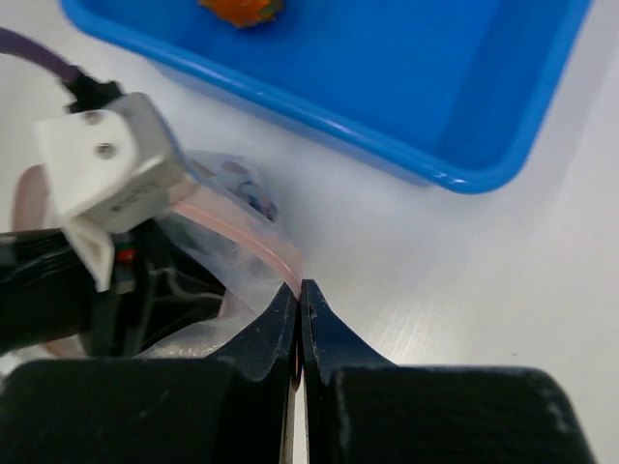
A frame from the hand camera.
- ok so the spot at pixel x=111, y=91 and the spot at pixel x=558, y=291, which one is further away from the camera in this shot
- Looks like the spot at pixel x=558, y=291.
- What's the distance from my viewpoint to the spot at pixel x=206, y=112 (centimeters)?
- 41.7 centimeters.
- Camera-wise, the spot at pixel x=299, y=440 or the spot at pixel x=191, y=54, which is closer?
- It looks like the spot at pixel x=299, y=440 is nearer.
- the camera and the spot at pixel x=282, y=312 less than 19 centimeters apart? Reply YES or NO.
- YES
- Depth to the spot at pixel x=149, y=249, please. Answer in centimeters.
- I'd say 17.6 centimeters.
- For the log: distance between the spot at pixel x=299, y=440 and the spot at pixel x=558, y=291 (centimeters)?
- I get 36.6 centimeters.
